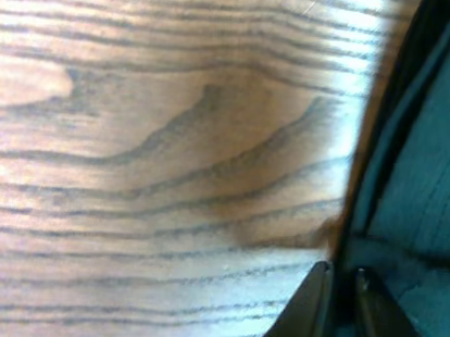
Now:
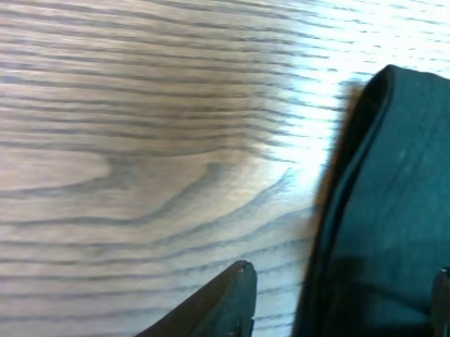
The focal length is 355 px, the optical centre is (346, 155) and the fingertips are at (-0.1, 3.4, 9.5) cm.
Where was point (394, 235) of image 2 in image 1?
out of view
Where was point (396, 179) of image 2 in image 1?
out of view
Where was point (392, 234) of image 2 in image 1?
out of view
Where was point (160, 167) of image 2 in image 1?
[139, 87]
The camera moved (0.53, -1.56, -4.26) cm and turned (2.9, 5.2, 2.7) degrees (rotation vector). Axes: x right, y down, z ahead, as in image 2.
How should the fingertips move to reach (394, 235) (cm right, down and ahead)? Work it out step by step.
Same point in image 1: out of view, so can't triangulate
Estimated depth ≈ 15.5 cm
Right of the camera = (x - centre x) * depth / focal length = (394 - 346) * 15.5 / 355 = 2.1 cm
Down from the camera = (y - centre y) * depth / focal length = (235 - 155) * 15.5 / 355 = 3.5 cm
Offset = (right, down, depth) - fingertips = (2.1, 3.5, 15.5) - (-0.1, 3.4, 9.5) = (2.2, 0.1, 6.0) cm
Between the fingers? no
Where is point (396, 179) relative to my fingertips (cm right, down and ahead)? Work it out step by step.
Same point in image 1: out of view, so can't triangulate
Estimated depth ≈ 15.2 cm
Right of the camera = (x - centre x) * depth / focal length = (396 - 346) * 15.2 / 355 = 2.1 cm
Down from the camera = (y - centre y) * depth / focal length = (179 - 155) * 15.2 / 355 = 1.0 cm
Offset = (right, down, depth) - fingertips = (2.1, 1.0, 15.2) - (-0.1, 3.4, 9.5) = (2.2, -2.4, 5.7) cm
Between the fingers? no
